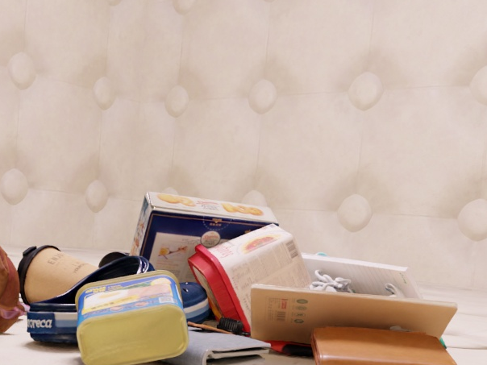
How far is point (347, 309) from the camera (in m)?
0.807
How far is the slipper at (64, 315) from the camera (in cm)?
83.9
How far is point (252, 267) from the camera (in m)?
0.889
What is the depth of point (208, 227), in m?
0.998
